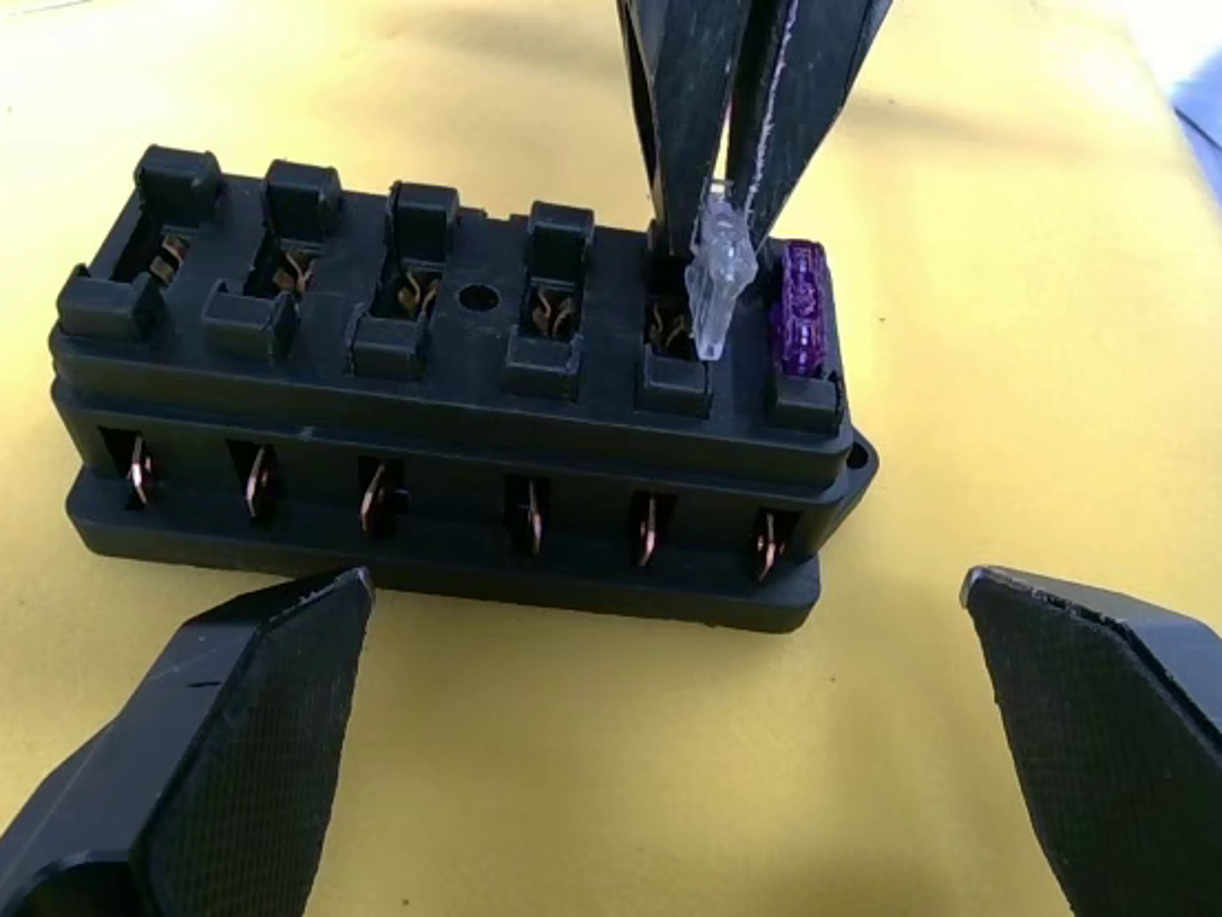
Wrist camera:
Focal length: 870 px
<question>Is the small black slotted fuse box at (314,376) narrow enough to go between the gripper's fingers at their full opening of 4 inches?</question>
<answer>Yes.</answer>
<question>Judging by the photo, is the small black slotted fuse box at (314,376) more to the left or more to the right than the purple fuse at (796,319)?</question>
<answer>Left.</answer>
